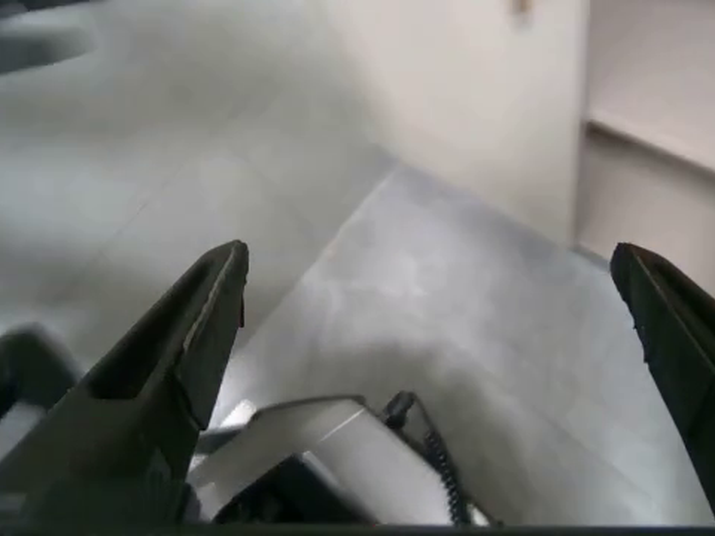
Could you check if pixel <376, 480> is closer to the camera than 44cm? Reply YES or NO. NO
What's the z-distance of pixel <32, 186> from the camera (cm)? 59.4cm
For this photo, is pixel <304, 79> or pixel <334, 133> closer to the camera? pixel <304, 79>
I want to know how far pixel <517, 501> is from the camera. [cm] 74.8cm
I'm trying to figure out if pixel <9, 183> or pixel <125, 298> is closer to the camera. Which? pixel <9, 183>
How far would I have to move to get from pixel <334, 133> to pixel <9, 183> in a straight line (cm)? 48.7cm
